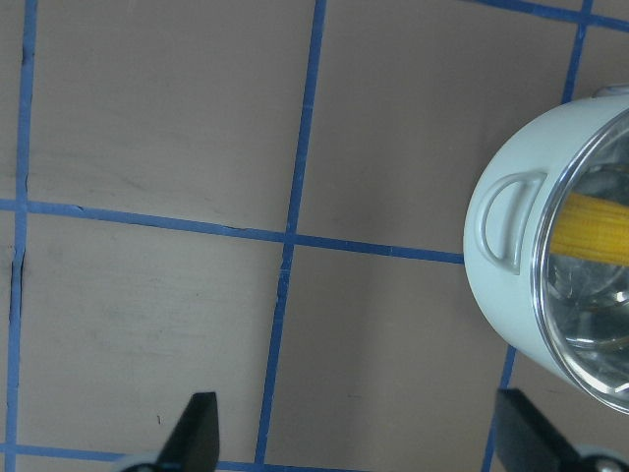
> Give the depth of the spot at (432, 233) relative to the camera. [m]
The depth of the spot at (432, 233) is 0.436 m.
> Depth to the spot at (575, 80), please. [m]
Relative to the camera, the spot at (575, 80) sits at a depth of 0.424 m.
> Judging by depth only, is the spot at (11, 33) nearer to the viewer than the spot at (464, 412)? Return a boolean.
True
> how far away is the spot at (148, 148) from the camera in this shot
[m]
The distance between the lens and the spot at (148, 148) is 0.403 m.
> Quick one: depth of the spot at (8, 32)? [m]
The depth of the spot at (8, 32) is 0.379 m.
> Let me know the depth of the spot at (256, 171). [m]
The estimated depth of the spot at (256, 171) from the camera is 0.414 m.
